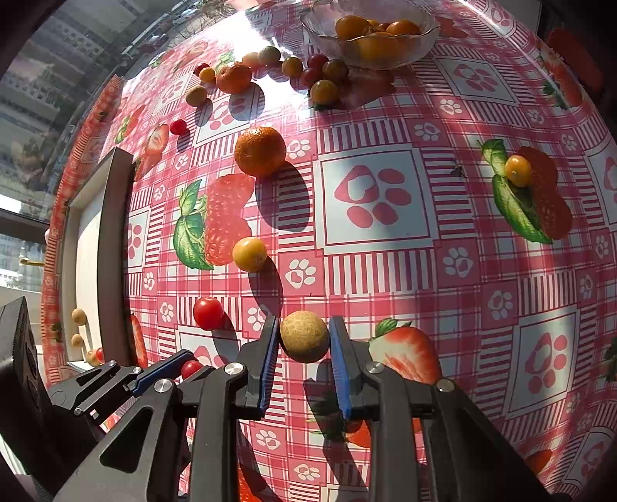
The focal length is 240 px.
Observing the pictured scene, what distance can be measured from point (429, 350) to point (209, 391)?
0.118 metres

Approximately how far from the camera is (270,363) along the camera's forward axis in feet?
0.292

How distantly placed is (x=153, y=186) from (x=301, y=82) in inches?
7.61

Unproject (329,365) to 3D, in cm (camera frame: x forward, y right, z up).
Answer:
(13.6, 1.6, -6.2)

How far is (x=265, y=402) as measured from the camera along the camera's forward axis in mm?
70

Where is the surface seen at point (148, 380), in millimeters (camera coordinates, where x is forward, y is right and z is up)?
(128, -110, -84)

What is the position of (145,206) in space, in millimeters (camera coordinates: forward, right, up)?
(220, -177, 64)

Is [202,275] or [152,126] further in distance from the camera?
[152,126]

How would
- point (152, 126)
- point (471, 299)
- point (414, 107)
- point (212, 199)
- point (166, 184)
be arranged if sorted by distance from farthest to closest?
point (152, 126)
point (166, 184)
point (212, 199)
point (414, 107)
point (471, 299)

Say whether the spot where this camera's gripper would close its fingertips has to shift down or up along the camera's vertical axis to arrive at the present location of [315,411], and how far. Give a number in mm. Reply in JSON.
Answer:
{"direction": "down", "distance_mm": 60}

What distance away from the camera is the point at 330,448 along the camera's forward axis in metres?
0.126

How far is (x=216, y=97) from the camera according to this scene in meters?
0.213

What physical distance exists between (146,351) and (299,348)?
0.182m

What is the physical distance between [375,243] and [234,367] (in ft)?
0.340

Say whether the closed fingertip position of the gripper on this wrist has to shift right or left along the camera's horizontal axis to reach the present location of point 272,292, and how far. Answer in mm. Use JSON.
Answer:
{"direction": "left", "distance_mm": 21}

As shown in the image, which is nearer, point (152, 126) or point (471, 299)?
point (471, 299)

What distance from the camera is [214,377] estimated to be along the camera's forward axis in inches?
2.92

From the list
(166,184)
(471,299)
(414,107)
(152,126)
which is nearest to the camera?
(471,299)

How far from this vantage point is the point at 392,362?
0.125 m

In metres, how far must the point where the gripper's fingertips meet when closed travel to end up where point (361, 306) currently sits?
0.036

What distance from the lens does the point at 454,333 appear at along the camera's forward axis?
11.5 cm

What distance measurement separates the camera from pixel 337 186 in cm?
15.0

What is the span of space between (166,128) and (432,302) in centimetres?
34.1

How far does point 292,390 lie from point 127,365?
19.6 cm

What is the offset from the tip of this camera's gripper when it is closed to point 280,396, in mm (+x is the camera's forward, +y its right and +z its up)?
(13, -16, -53)

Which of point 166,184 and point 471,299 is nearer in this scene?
point 471,299

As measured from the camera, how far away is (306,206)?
155 mm
